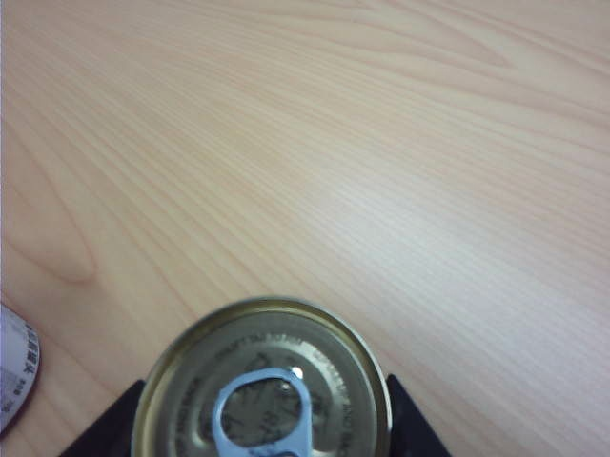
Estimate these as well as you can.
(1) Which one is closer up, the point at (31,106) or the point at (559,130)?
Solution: the point at (559,130)
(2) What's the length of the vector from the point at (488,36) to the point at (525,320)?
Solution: 17.0 cm
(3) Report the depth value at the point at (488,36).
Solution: 24.1 cm
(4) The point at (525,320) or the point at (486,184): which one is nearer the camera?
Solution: the point at (525,320)
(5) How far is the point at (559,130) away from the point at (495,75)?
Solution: 4.6 cm
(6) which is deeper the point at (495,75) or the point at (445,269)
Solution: the point at (495,75)
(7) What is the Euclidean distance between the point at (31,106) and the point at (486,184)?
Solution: 23.0 cm
